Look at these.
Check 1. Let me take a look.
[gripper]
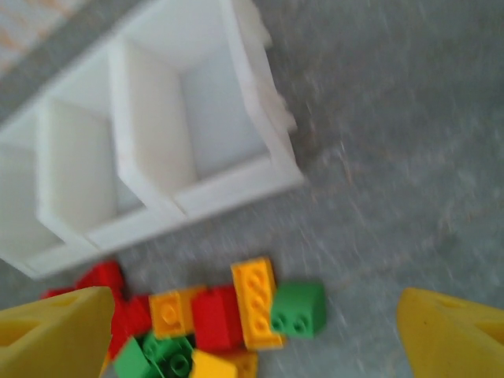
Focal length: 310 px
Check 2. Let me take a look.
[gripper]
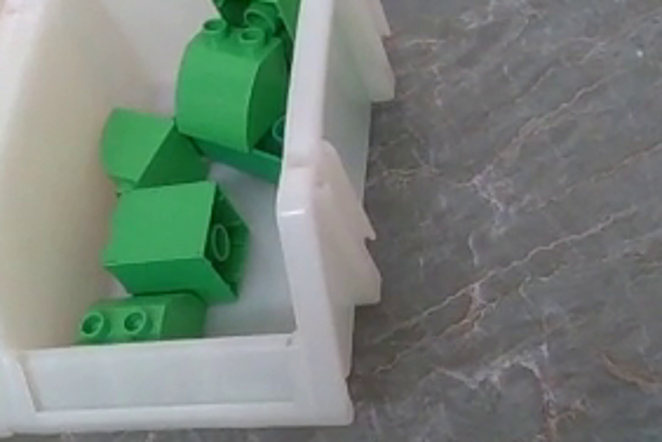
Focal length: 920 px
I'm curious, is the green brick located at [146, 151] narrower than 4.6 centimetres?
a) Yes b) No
a) Yes
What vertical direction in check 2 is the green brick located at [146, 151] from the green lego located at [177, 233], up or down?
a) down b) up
b) up
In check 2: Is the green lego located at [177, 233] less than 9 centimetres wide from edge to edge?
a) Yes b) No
a) Yes
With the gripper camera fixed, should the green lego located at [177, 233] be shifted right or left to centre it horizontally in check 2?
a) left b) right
b) right
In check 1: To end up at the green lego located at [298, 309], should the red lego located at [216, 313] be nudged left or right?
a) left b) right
b) right
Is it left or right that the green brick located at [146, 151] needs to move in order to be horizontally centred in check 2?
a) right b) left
a) right
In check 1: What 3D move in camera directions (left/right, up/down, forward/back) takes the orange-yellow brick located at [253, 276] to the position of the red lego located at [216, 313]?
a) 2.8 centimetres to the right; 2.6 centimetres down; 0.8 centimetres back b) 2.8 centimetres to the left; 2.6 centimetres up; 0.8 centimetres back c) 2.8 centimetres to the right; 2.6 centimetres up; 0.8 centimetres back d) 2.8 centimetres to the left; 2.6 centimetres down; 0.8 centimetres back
d) 2.8 centimetres to the left; 2.6 centimetres down; 0.8 centimetres back
